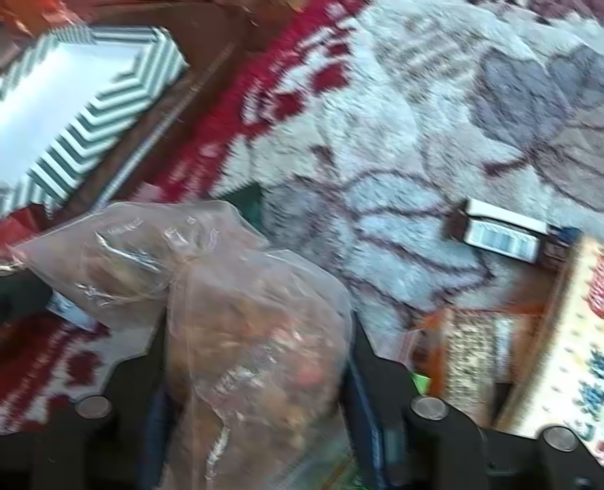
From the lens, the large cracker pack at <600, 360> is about 12.9 cm away.
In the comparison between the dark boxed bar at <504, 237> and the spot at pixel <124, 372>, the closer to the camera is the spot at pixel <124, 372>.
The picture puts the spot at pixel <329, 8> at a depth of 33.4 cm.
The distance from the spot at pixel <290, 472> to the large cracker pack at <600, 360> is 11.4 cm.
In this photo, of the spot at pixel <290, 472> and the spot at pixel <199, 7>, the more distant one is the spot at pixel <199, 7>.
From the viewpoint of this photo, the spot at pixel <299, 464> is 8.9 cm away.
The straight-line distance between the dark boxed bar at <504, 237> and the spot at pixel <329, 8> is 24.8 cm.
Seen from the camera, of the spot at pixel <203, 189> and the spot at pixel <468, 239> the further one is the spot at pixel <203, 189>.
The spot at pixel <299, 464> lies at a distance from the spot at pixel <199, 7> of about 40.3 cm.
